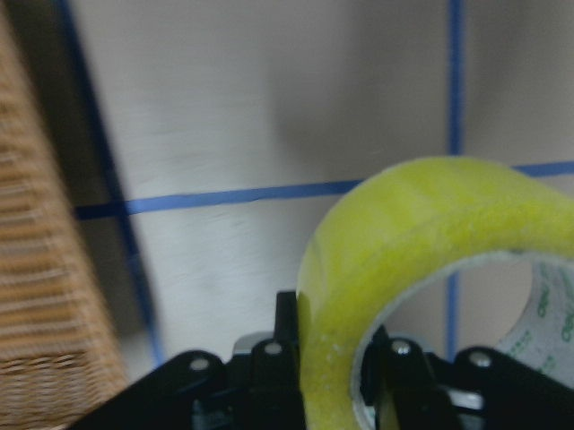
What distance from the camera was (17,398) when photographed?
30.1 centimetres

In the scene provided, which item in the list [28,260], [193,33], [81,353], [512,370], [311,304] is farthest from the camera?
[81,353]

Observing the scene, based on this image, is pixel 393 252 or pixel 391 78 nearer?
pixel 393 252

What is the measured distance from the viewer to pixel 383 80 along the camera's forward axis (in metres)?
0.274

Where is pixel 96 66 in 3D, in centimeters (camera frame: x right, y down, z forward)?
(-12.4, -9.2, 26.3)

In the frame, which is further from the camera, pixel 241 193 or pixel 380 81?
pixel 241 193

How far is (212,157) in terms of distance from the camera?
0.286 m

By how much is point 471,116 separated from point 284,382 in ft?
0.817

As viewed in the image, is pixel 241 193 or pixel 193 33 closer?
pixel 193 33

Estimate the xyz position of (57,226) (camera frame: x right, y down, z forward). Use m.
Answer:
(-0.136, 0.007, 0.241)

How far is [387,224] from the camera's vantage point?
0.116 meters

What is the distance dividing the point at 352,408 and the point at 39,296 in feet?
0.843

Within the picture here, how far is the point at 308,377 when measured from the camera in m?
0.119

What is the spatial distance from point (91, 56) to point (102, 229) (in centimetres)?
11.7

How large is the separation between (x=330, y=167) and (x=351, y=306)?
18.9 centimetres

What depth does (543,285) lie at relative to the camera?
173mm

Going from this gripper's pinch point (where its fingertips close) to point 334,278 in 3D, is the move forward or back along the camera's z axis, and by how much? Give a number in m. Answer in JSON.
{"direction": "back", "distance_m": 0.042}

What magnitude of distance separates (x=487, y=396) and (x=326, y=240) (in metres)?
0.063

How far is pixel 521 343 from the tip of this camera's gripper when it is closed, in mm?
93

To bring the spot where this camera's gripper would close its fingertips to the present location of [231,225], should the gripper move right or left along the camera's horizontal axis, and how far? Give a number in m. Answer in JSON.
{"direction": "left", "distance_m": 0.057}

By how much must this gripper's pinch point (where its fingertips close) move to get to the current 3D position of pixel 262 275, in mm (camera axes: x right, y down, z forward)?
(-36, 8, 159)

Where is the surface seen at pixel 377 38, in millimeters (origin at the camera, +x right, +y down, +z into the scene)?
(52, -111, 265)

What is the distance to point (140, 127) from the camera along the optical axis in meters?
0.277

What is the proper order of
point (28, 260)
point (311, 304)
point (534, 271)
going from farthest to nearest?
point (28, 260), point (534, 271), point (311, 304)

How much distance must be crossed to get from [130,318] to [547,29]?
35.7 centimetres

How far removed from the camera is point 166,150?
11.14 inches

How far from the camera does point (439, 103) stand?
281mm
